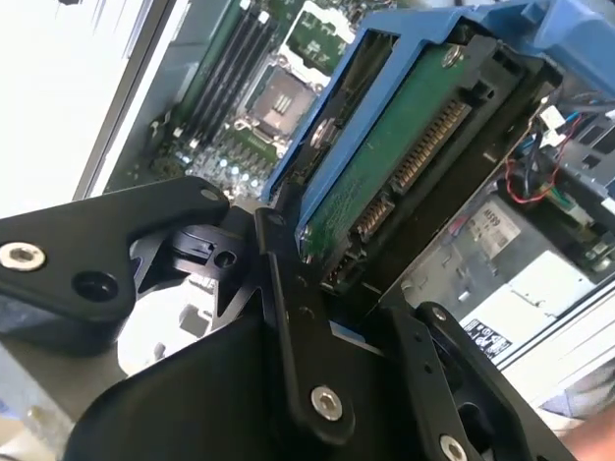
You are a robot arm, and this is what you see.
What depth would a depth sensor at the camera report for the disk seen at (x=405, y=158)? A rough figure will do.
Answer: 10 centimetres.
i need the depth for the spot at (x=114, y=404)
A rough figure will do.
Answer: About 6 centimetres from the camera.
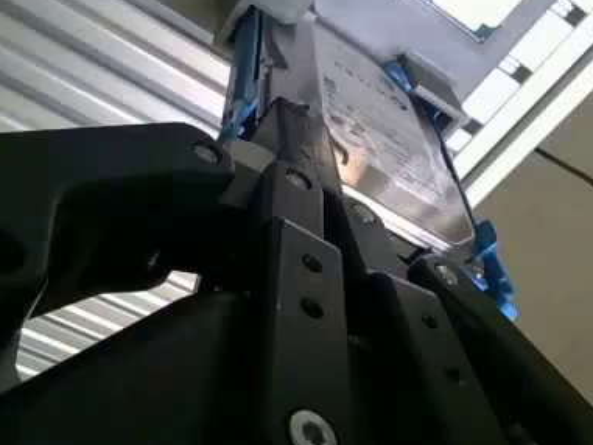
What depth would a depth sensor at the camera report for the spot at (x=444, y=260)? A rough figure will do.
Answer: 13 centimetres.
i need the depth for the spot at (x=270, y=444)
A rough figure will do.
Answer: About 6 centimetres from the camera.
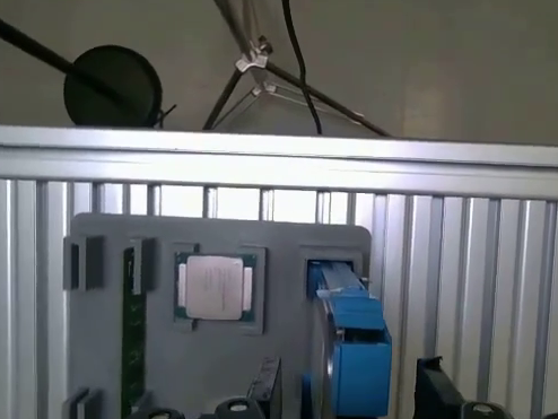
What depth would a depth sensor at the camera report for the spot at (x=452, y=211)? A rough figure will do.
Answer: 30 centimetres.
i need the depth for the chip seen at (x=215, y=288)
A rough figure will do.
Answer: About 29 centimetres from the camera.
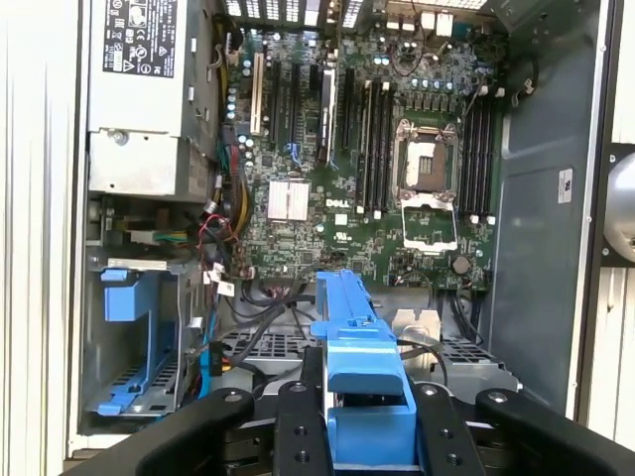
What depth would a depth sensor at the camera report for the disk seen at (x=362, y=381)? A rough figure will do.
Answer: 10 centimetres.
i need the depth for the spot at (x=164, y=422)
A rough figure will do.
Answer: About 9 centimetres from the camera.
